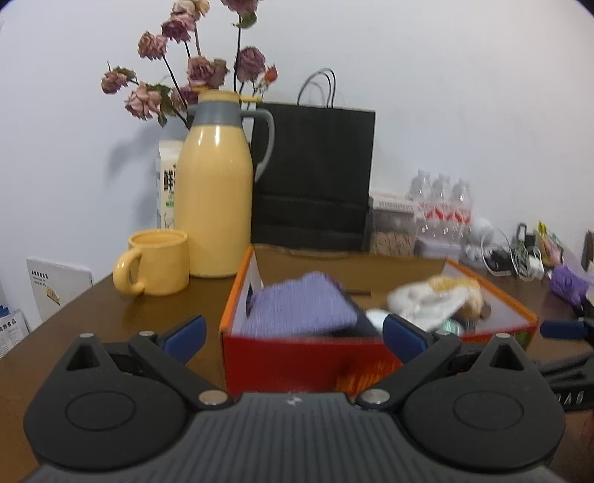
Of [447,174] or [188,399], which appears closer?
[188,399]

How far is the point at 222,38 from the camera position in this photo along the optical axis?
560mm

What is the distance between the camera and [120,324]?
284 mm

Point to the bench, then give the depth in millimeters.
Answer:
[111,320], 287 millimeters

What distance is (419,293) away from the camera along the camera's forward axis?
33.6 centimetres

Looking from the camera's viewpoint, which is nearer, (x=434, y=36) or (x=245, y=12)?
(x=245, y=12)

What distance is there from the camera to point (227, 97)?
40.2cm

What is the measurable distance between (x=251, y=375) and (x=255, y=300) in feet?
0.377

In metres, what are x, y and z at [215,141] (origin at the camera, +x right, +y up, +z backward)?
(-0.127, 0.170, -0.407)

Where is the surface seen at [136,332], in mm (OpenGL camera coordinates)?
(-187, -99, -276)

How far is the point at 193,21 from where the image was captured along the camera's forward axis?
346 mm

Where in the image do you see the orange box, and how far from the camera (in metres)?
[304, 356], 0.191 metres

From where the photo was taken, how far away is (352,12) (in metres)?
0.531

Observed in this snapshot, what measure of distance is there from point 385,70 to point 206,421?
767 millimetres

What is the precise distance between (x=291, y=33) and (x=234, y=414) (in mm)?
774

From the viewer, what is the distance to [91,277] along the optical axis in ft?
2.461

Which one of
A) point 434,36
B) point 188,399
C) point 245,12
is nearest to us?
point 188,399

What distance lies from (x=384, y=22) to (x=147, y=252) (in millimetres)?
781

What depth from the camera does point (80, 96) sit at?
58.8cm
